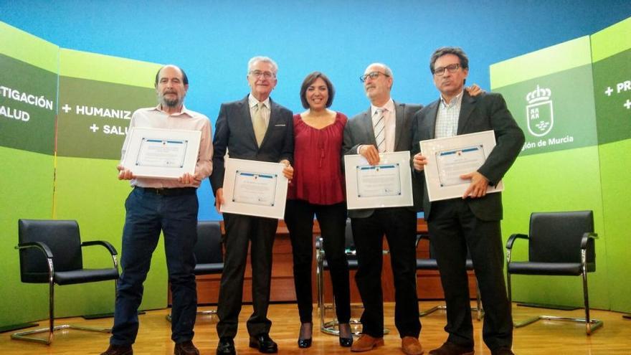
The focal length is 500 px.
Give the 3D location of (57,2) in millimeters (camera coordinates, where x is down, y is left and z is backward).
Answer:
(-1948, 2870, -5543)

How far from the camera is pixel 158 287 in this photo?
4961 millimetres

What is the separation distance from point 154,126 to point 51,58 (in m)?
2.29

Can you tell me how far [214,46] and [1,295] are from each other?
11.3 ft

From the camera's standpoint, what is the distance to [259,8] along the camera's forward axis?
608 centimetres

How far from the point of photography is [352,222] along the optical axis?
2.95 metres

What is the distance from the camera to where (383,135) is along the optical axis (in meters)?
2.98

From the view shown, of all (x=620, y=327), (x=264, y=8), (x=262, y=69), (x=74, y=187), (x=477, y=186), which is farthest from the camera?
(x=264, y=8)

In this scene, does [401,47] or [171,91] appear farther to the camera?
[401,47]

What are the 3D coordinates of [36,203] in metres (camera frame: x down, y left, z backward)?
(0.22, 2.42, -4.31)

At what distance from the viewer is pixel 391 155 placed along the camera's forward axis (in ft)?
9.36

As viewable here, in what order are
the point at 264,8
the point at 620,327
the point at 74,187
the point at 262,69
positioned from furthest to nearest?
1. the point at 264,8
2. the point at 74,187
3. the point at 620,327
4. the point at 262,69

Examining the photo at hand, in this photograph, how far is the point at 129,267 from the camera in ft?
8.89

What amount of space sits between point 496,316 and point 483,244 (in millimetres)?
362

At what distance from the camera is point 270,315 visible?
4.67 meters

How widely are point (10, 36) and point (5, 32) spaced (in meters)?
0.05

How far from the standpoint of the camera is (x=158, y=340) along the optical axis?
137 inches

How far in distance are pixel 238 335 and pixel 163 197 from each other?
1356mm

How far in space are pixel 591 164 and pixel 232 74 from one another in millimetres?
3947

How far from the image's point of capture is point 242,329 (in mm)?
3881

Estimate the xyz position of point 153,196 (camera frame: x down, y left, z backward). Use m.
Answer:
(0.11, 0.89, -2.75)

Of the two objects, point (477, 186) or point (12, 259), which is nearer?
point (477, 186)

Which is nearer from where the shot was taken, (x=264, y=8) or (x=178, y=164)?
(x=178, y=164)
